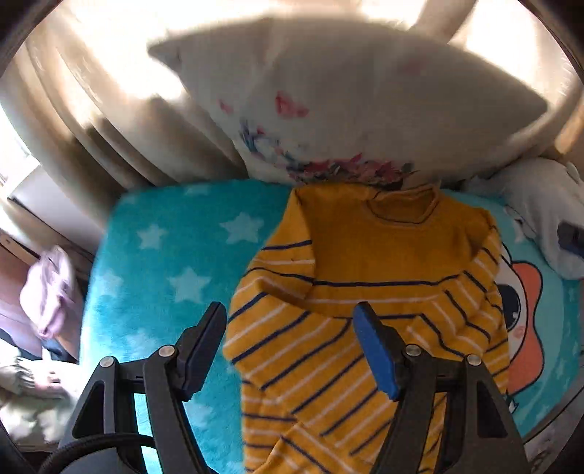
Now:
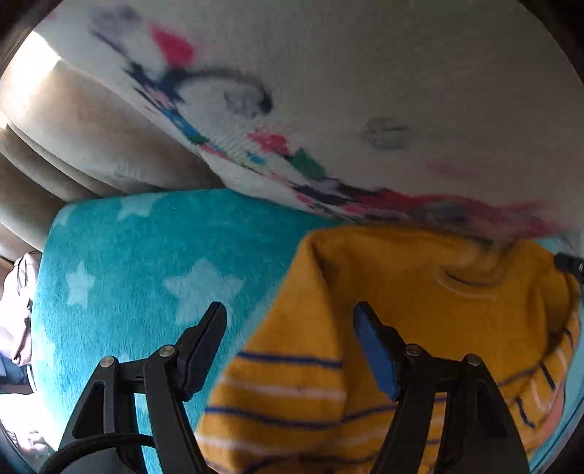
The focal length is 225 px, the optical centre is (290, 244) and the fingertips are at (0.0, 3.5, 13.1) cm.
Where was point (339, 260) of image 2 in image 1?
[308, 197]
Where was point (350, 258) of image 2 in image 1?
[314, 196]
